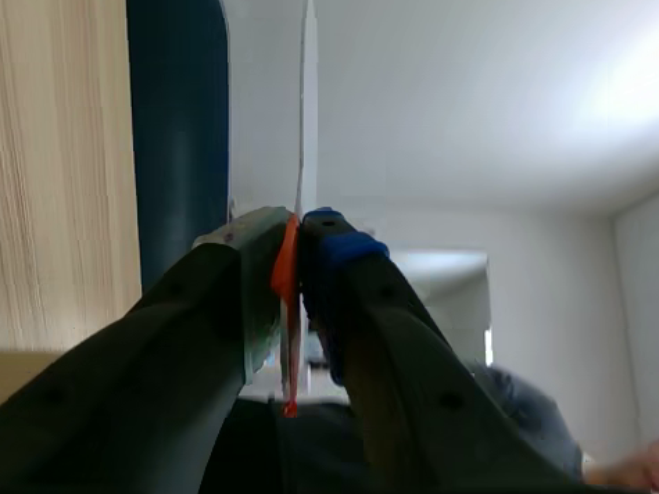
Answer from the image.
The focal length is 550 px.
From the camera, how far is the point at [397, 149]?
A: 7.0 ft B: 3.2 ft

A: 7.0 ft

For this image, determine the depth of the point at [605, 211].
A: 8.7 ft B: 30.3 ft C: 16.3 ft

A: 8.7 ft

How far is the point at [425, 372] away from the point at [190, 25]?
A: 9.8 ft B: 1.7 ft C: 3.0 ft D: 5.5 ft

B: 1.7 ft

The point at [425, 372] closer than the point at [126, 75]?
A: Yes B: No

A: Yes

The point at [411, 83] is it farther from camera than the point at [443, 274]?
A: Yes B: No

B: No

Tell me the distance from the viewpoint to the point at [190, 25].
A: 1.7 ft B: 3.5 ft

A: 1.7 ft

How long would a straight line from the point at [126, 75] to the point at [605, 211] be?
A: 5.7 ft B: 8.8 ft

B: 8.8 ft

